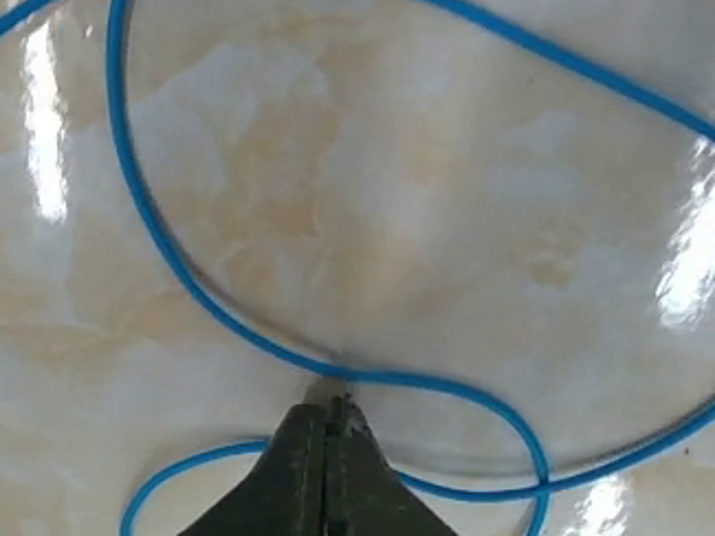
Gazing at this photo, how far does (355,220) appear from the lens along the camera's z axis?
0.431 feet

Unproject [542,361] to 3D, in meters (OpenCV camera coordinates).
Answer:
(0.030, 0.015, 0.141)

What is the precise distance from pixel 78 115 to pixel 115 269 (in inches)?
1.01

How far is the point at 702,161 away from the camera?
123 millimetres

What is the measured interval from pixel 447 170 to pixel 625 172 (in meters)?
0.025

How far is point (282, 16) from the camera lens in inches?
4.64

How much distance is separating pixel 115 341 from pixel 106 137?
3.7cm

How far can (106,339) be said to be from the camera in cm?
14.5

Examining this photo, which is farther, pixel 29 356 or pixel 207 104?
pixel 29 356

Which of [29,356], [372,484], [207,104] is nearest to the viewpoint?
[372,484]

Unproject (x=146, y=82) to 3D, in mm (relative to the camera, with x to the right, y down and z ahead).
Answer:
(-30, -27, 123)

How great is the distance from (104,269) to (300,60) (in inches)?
1.87

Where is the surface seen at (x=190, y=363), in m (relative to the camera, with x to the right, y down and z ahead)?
(-0.029, 0.016, 0.146)

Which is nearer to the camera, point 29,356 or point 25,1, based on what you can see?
point 25,1

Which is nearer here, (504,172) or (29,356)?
(504,172)

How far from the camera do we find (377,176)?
0.419ft

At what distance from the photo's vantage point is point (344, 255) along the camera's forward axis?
134 mm

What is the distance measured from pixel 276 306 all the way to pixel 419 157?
34mm

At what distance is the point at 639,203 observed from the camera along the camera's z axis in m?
0.127

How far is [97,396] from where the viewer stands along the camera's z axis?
151 mm

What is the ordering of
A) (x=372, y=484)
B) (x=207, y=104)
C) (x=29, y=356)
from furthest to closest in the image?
1. (x=29, y=356)
2. (x=207, y=104)
3. (x=372, y=484)

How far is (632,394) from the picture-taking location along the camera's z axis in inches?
5.62

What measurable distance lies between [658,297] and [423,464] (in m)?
0.050
